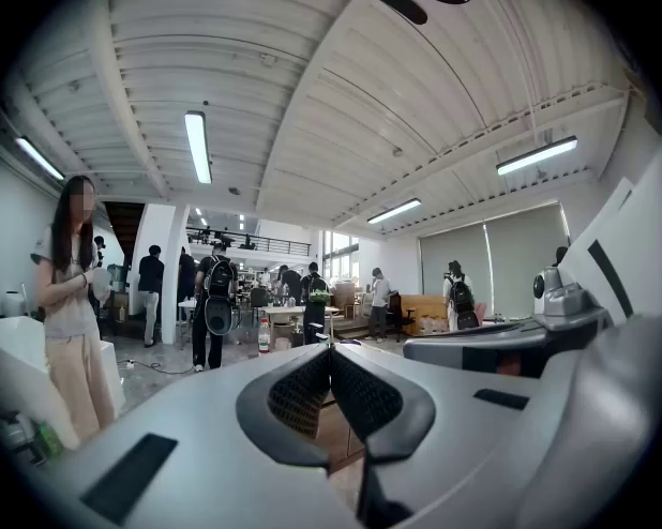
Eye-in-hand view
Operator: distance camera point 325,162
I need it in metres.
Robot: roughly 2.14 m
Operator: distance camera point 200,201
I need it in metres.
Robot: roughly 2.64 m
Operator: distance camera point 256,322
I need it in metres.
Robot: roughly 3.47 m
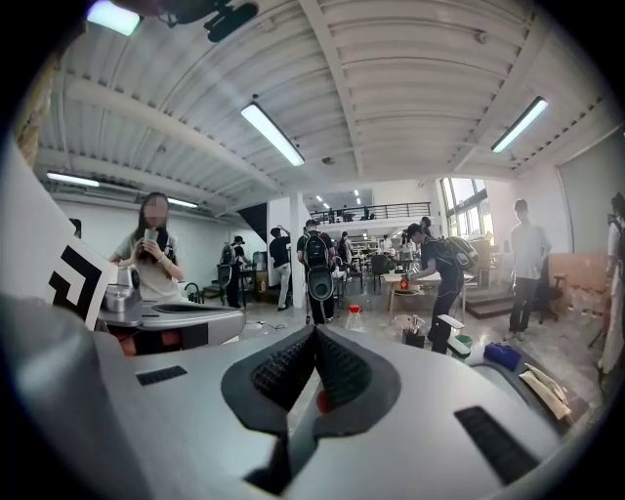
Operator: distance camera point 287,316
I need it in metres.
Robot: roughly 2.84 m
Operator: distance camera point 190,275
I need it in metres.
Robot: roughly 4.03 m
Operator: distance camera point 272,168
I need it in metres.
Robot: roughly 2.69 m
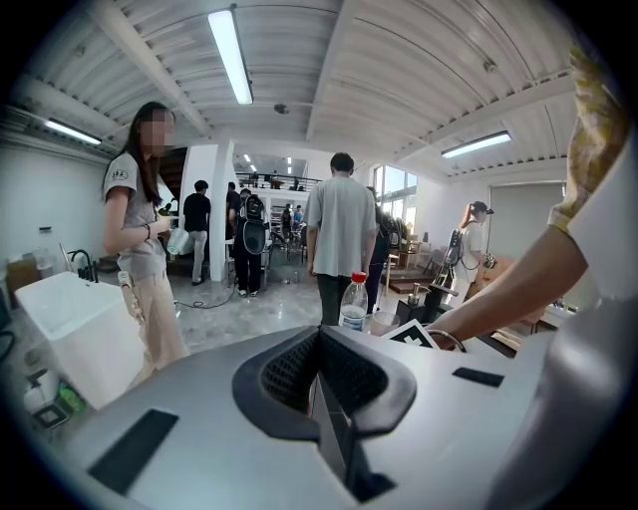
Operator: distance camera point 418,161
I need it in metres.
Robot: roughly 2.83 m
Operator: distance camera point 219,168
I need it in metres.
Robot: roughly 2.27 m
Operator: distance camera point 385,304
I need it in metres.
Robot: roughly 2.31 m
